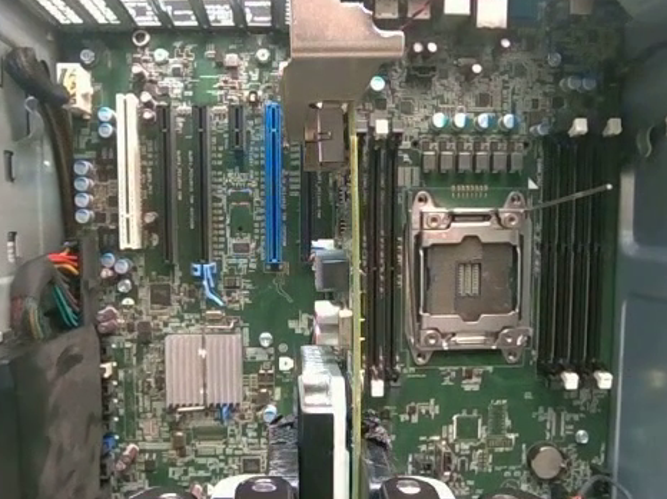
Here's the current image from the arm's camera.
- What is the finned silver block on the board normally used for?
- Drawing heat away from a chip
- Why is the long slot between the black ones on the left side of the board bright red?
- It isn't red; the brightly coloured long slot there is blue.
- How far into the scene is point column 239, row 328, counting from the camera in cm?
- Maybe 33.0cm.
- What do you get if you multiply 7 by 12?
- 84
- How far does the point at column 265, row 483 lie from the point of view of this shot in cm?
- 10.8cm.
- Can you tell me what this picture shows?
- It shows the inside of a computer case, with a green circuit board full of slots and components, and a card held upright over it by a gripper at the bottom edge.
